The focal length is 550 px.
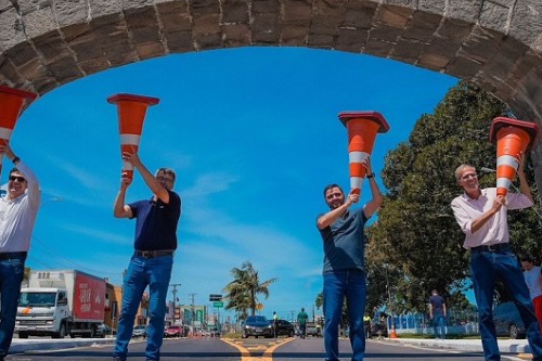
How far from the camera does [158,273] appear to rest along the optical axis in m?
4.92

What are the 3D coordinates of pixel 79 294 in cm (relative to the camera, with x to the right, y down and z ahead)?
(-873, 511, 2578)

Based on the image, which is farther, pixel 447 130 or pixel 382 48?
pixel 447 130

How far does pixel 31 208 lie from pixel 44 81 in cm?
434

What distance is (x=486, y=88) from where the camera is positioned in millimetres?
9298

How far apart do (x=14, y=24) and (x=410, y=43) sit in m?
6.00

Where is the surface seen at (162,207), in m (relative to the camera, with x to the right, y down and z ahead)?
(-0.99, 0.23, 5.05)

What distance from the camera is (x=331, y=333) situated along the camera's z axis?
494 cm

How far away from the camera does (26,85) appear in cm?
853

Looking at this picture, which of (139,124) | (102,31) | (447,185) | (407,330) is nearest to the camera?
(139,124)

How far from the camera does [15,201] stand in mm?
5080

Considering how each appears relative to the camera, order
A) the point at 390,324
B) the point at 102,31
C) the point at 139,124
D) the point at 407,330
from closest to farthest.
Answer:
the point at 139,124, the point at 102,31, the point at 390,324, the point at 407,330

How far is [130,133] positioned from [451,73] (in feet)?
20.9

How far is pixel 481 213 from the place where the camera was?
4.89 meters

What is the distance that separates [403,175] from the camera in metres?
27.1

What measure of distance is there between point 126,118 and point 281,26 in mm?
4599

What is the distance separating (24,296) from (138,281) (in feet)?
72.4

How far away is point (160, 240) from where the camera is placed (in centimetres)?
496

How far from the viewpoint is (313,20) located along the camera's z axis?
8408mm

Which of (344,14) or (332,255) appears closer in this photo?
(332,255)

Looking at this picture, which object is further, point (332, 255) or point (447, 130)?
point (447, 130)

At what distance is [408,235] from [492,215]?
19.5 m

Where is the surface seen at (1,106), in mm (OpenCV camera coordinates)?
(-2534, -700, 5136)
